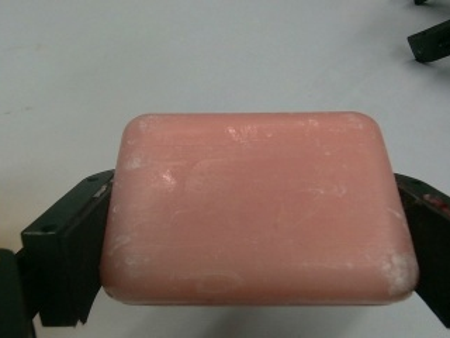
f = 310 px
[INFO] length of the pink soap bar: 7 cm
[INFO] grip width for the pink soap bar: 5 cm
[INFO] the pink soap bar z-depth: 7 cm
